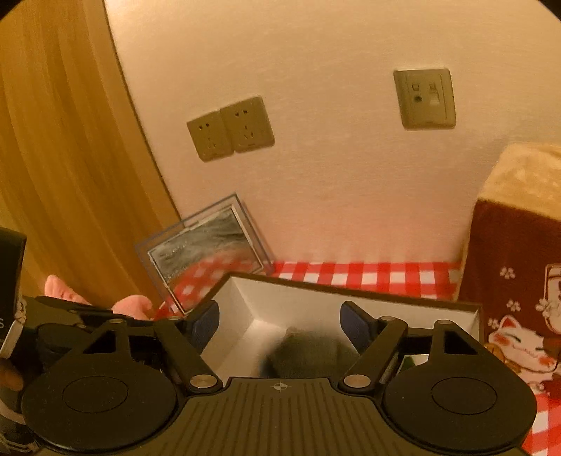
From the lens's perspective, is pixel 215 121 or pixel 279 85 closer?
pixel 279 85

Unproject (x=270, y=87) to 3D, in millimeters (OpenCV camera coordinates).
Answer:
(-15, -247, 365)

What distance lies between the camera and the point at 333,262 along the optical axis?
0.52 meters

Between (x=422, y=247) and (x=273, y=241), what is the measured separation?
0.30 m

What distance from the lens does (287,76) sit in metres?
0.35

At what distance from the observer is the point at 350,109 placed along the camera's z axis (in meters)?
0.34

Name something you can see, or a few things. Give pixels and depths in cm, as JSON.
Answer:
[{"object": "box", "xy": [245, 301], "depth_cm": 41.6}]

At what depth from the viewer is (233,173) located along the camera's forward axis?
0.49 m

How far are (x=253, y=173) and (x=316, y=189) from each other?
0.398ft

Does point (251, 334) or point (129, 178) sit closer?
point (251, 334)

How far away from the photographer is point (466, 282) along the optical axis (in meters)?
0.23

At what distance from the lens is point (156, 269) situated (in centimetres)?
44.0

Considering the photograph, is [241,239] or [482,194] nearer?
[482,194]

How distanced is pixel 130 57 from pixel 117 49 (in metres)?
0.06

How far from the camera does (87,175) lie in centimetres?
38.8

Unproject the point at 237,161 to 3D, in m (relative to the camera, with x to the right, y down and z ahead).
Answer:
(-0.080, -0.152, 0.472)

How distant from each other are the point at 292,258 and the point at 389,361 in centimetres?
48.9

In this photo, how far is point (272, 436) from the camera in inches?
1.58
